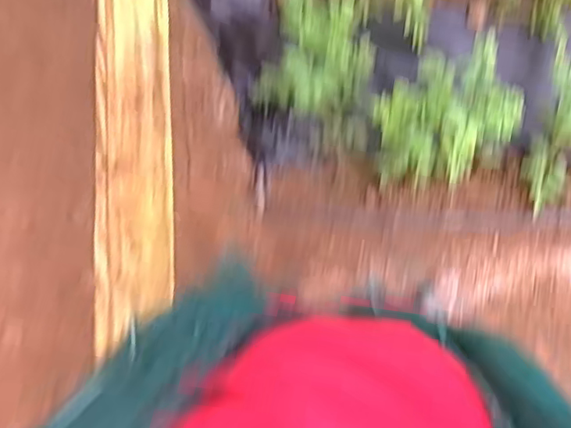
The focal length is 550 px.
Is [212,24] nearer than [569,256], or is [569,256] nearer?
[569,256]

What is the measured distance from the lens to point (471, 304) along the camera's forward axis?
4.197 feet

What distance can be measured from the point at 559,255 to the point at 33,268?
46.46 inches

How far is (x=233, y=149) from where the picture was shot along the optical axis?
4.253ft

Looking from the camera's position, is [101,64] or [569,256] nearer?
[569,256]

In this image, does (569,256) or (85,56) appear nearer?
(569,256)

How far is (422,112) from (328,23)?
0.282m

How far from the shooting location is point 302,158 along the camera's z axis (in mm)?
1307

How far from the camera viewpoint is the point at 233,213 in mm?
1283

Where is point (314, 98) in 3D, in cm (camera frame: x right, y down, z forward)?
(6.4, -24.1, 115.4)

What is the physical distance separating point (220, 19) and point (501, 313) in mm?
979

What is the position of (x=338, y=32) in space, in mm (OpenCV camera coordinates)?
(116, -390, 1176)

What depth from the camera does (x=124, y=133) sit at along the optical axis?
133.1 centimetres

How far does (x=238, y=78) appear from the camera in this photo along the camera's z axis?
132.6 centimetres

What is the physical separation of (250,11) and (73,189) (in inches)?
22.46

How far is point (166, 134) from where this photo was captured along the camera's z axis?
131.7 centimetres

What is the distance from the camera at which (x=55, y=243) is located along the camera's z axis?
4.348 feet

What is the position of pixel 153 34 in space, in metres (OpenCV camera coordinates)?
(-0.292, -0.415, 1.357)

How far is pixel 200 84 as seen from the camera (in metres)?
1.328

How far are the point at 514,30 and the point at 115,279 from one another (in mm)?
1115

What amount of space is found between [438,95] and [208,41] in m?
0.573
